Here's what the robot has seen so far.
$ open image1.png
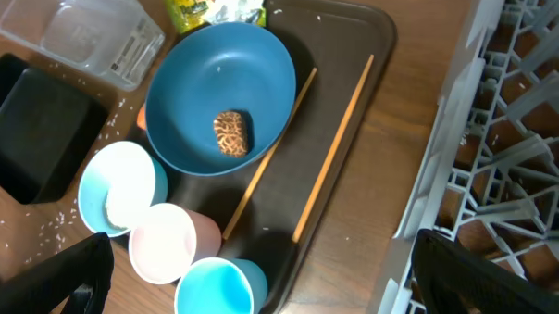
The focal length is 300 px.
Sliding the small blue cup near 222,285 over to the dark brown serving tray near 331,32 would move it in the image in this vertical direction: up.
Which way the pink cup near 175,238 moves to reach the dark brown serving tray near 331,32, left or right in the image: right.
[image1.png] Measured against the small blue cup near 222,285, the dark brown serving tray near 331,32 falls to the right in the image.
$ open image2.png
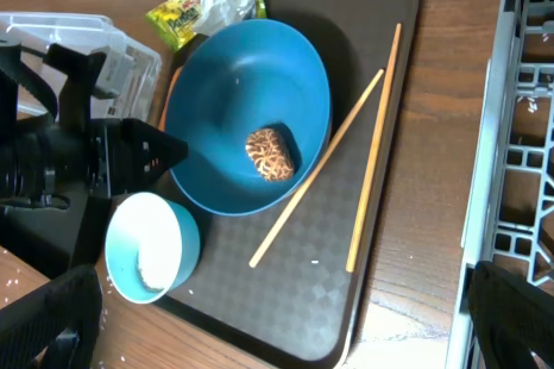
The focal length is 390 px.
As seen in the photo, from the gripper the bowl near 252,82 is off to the left.
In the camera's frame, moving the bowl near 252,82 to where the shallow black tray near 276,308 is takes 1.1 in to the right, 9.3 in down and 2.1 in back.
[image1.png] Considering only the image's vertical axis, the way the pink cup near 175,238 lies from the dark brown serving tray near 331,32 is down.
